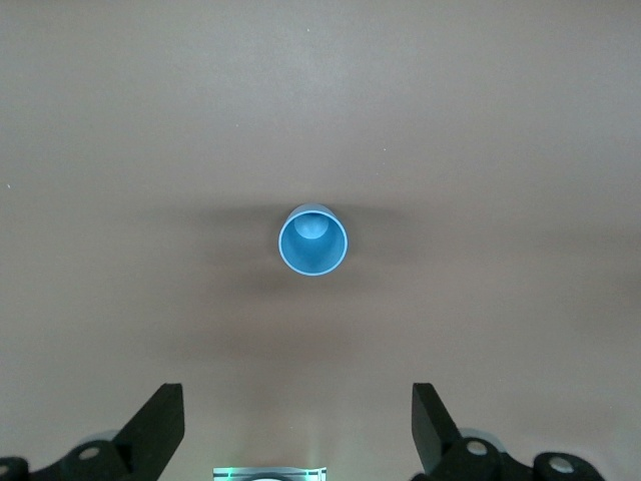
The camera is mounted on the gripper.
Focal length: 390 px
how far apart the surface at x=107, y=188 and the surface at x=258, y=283 24.1 cm
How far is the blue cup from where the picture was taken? 54.6 cm
